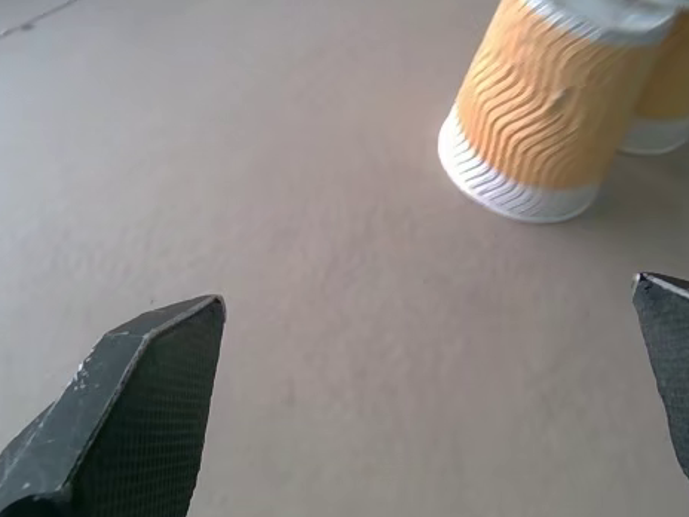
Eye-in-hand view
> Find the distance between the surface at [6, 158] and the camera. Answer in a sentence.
Seen from the camera, the surface at [6, 158] lies at a depth of 24.2 centimetres.
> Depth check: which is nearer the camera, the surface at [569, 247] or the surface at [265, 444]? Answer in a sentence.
Looking at the surface at [569, 247] and the surface at [265, 444], what sits nearer the lens is the surface at [265, 444].
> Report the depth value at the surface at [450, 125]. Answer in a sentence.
The surface at [450, 125] sits 24.7 centimetres from the camera.
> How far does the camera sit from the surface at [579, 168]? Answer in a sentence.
The camera sees the surface at [579, 168] at a depth of 21.6 centimetres.
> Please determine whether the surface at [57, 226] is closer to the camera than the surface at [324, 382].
no
